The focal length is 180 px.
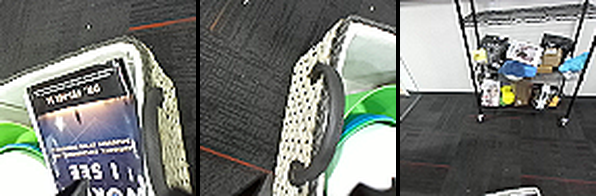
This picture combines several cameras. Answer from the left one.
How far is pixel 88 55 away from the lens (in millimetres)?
276

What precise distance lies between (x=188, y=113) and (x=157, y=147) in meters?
0.225

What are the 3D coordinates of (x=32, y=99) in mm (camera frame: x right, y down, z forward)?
(-97, 2, 285)

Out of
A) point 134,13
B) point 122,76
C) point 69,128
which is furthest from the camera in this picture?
point 134,13

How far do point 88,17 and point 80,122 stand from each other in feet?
1.289

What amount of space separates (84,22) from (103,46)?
317 mm

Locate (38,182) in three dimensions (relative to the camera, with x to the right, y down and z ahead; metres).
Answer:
(-0.102, 0.147, 0.328)

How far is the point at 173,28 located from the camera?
388 millimetres

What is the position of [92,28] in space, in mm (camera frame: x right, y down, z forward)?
(-13, -196, 518)

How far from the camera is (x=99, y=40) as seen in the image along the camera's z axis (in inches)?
19.54

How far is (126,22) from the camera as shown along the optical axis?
0.463 m

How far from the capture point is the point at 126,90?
8.48 inches

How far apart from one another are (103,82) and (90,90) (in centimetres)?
2.1

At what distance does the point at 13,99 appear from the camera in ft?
1.390

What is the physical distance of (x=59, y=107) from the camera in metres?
0.261

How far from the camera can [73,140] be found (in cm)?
25.7

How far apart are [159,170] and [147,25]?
0.371 m

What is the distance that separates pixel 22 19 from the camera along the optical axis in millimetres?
716

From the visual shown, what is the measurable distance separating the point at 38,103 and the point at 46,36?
0.404 metres

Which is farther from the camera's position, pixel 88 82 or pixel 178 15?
pixel 178 15

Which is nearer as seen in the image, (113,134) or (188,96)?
(113,134)

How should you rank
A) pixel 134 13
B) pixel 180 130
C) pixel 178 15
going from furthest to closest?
pixel 134 13, pixel 178 15, pixel 180 130

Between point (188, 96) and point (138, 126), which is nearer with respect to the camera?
point (138, 126)
